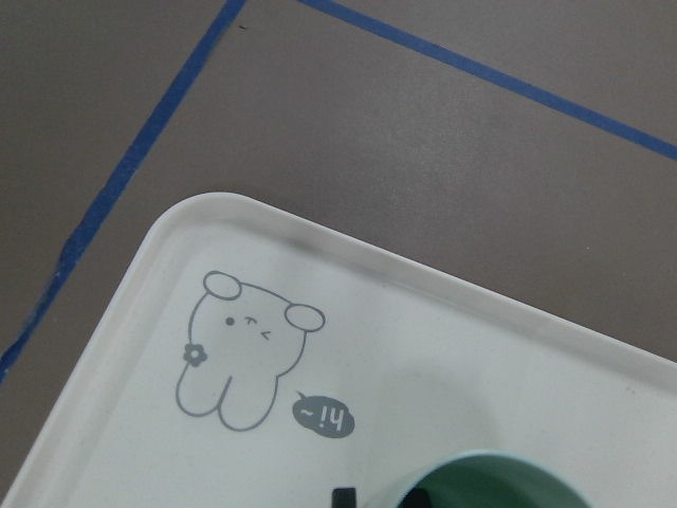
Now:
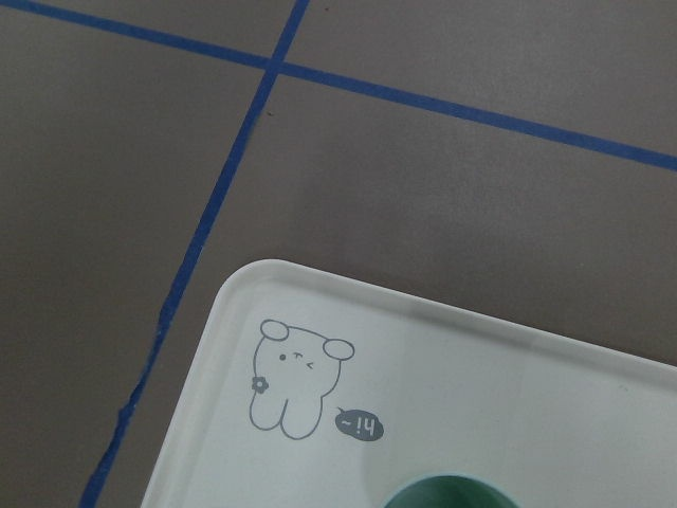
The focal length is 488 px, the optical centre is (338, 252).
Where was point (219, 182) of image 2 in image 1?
[167, 95]
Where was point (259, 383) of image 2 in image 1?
[194, 353]
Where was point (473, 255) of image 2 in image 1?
[472, 223]
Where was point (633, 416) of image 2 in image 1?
[640, 422]
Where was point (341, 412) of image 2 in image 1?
[301, 398]
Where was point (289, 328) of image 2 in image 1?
[242, 285]
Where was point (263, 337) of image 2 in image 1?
[206, 293]
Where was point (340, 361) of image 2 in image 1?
[305, 333]
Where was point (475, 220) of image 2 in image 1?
[476, 184]
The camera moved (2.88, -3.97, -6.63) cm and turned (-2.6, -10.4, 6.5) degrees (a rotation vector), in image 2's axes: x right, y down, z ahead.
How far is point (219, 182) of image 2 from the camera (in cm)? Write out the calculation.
Match in image 1: (167, 95)
Lens distortion: small
With the camera's turn undone = (167, 95) rotated by (2.6, 10.4, -6.5) degrees = (243, 93)
Shift in y = 93 − 182 = -89 px
Pixels from centre = 93 − 252 = -159 px
Depth = (focal length × move down − pixels from centre × move ahead) ÷ shift = (488 × (-3.97) − (-159) × (-6.63)) ÷ (-89) = (-1937.36 − 1054.17) ÷ (-89) = -2991.53 ÷ (-89) = 33.6 cm
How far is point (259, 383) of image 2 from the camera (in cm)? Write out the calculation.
Match in image 1: (194, 353)
Lens distortion: small
With the camera's turn undone = (194, 353) rotated by (2.6, 10.4, -6.5) degrees = (297, 337)
Shift in y = 337 − 383 = -46 px
Pixels from centre = 337 − 252 = 85 px
Depth = (focal length × move down − pixels from centre × move ahead) ÷ shift = (488 × (-3.97) − 85 × (-6.63)) ÷ (-46) = (-1937.36 − (-563.55)) ÷ (-46) = -1373.81 ÷ (-46) = 29.9 cm
